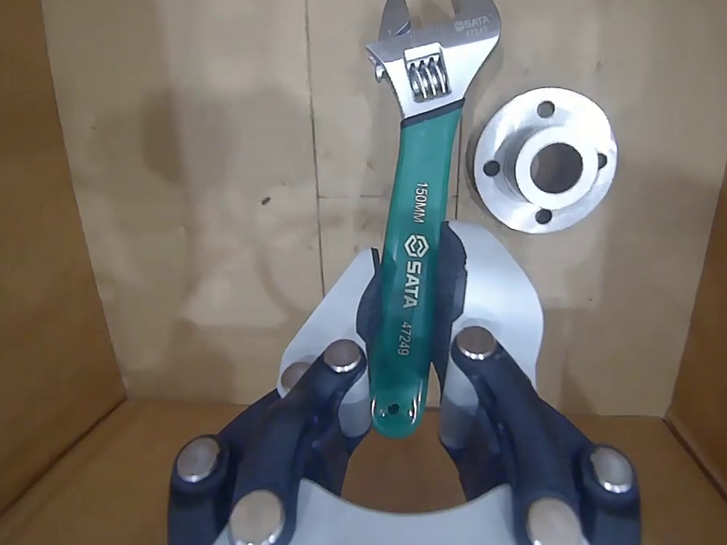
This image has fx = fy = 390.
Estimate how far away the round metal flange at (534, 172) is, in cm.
14.8
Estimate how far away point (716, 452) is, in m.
0.158
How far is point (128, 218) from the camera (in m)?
0.177
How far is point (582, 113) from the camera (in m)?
0.147
